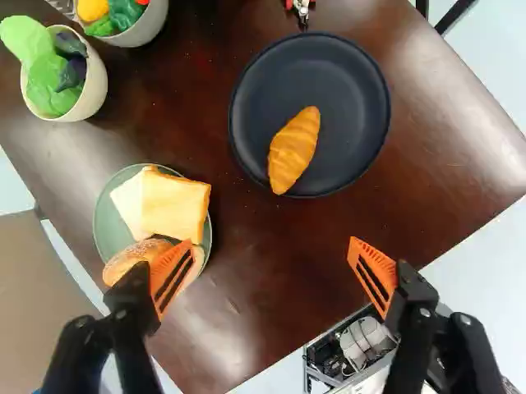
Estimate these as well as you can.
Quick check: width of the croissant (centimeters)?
6.6
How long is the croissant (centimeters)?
14.2
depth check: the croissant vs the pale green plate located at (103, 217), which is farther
pale green plate
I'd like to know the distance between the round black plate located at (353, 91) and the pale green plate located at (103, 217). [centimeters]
52.2
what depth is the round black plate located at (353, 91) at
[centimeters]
30.8
